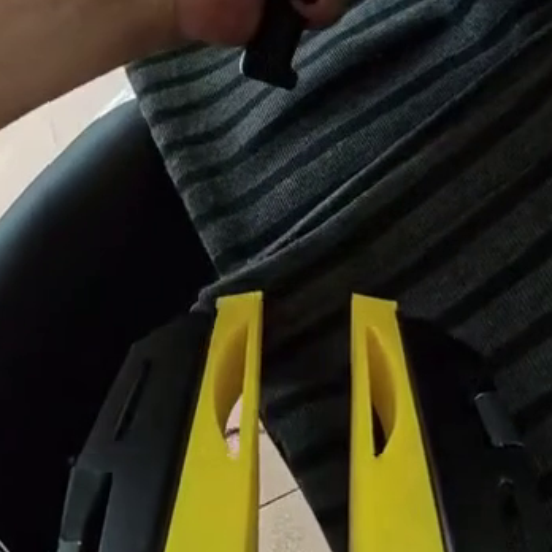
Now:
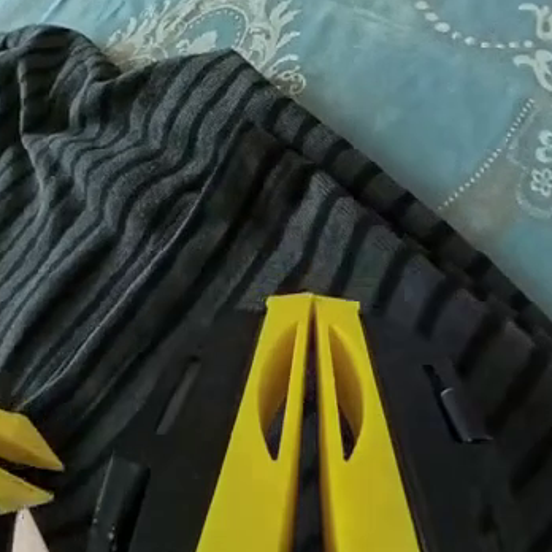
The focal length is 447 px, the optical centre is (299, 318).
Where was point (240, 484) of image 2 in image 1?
moved
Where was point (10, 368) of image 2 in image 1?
[255, 150]
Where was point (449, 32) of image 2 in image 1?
out of view
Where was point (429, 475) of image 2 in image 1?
on the gripper
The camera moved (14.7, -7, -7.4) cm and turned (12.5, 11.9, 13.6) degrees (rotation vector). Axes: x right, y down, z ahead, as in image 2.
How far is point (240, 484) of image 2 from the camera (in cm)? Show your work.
In image 1: it moved, so can't triangulate
Estimated depth ≈ 7.2 cm
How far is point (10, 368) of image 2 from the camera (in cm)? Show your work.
In image 1: (255, 150)
Lens distortion: too large to triangulate
Estimated depth ≈ 32.7 cm
